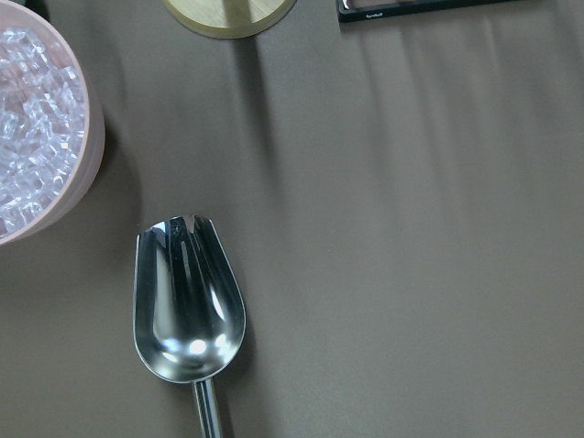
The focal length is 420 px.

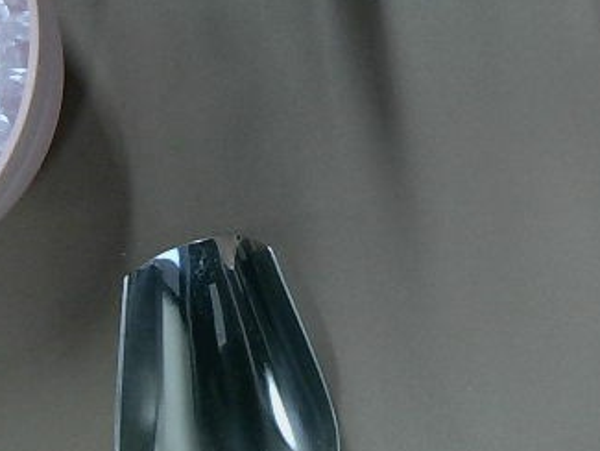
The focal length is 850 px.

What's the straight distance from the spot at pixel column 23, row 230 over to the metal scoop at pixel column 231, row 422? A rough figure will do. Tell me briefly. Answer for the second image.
approx 14cm
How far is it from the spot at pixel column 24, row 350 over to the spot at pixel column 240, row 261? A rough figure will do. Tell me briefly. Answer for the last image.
Looks like 12cm.
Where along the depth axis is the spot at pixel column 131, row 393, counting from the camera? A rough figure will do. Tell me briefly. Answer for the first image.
40cm, roughly.
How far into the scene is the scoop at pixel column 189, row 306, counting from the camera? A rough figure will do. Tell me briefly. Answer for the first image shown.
About 38cm from the camera.
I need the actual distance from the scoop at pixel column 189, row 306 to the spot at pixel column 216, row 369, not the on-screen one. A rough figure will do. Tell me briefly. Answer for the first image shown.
About 6cm apart.
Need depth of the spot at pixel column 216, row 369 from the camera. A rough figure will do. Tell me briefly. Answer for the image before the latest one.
35cm or so.
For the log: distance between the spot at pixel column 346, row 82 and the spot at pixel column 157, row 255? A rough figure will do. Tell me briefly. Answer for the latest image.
I get 12cm.
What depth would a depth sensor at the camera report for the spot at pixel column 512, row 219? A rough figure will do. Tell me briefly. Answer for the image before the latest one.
Depth: 40cm.
